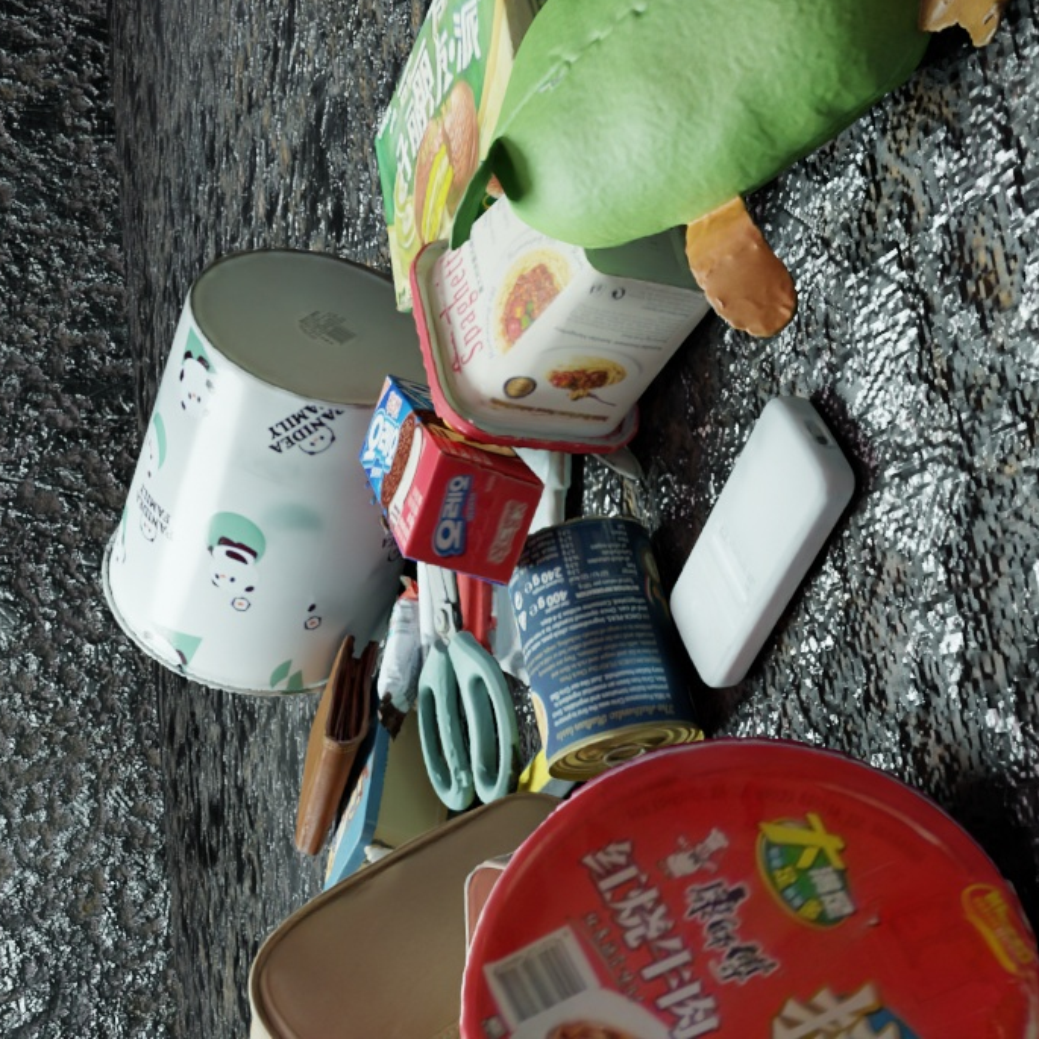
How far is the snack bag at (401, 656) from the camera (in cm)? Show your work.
Edges: (414, 578), (389, 733)
Actual size ≈ 10.1 cm
Size in pixels = √((414 − 389)² + (733 − 578)²) = 157 px
Focal length ≈ 1390 px
Depth = focal length × actual size ÷ size in pixels = 1390 × 10.1 ÷ 157 = 89.4 cm
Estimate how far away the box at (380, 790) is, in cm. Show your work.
Edges: (388, 716), (324, 890)
Actual size ≈ 12.4 cm
Size in pixels = √((388 − 324)² + (890 − 716)²) = 185 px
Depth = focal length × actual size ÷ size in pixels = 1390 × 12.4 ÷ 185 = 93.2 cm
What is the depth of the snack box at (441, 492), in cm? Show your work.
Edges: (360, 452), (534, 516)
Actual size ≈ 9.8 cm
Size in pixels = √((534 − 360)² + (516 − 452)²) = 185 px
Depth = focal length × actual size ÷ size in pixels = 1390 × 9.8 ÷ 185 = 73.6 cm
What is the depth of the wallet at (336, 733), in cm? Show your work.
Edges: (370, 642), (302, 853)
Actual size ≈ 15.3 cm
Size in pixels = √((370 − 302)² + (853 − 642)²) = 222 px
Depth = focal length × actual size ÷ size in pixels = 1390 × 15.3 ÷ 222 = 95.8 cm
